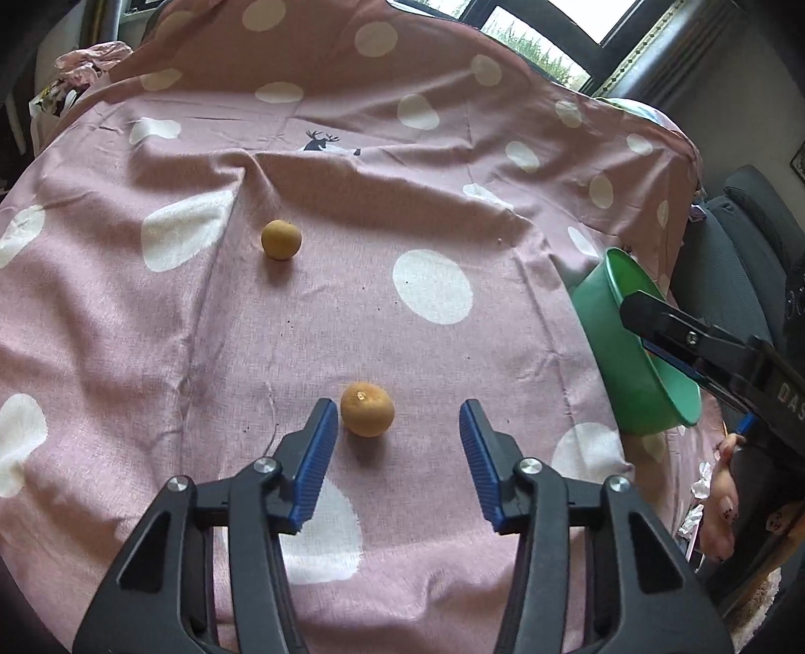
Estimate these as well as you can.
(1) Would turning the camera to the right make the bowl at [604, 312] drift toward the edge of the frame?
Solution: No.
(2) Would the left arm have the shorter reach to the smaller tan fruit at [281, 239], if arms stood at the photo's left and right edges?
Solution: Yes.
